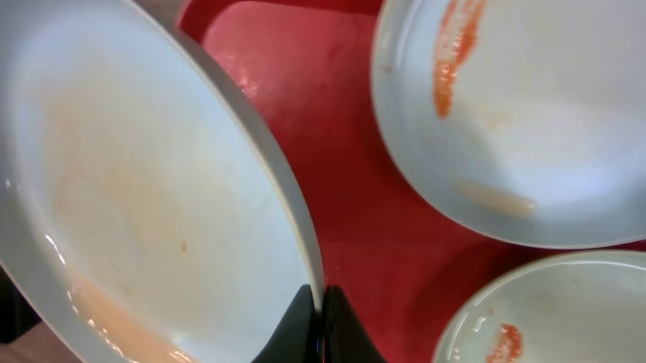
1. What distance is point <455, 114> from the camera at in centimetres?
18.5 cm
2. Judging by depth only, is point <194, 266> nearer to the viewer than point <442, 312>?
yes
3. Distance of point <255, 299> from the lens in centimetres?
12.6 cm
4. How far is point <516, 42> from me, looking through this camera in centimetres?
16.9 cm
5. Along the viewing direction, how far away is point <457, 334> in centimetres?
21.1 cm
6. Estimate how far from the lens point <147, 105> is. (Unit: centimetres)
11.5 cm
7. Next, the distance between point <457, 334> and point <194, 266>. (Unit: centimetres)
17.2 cm
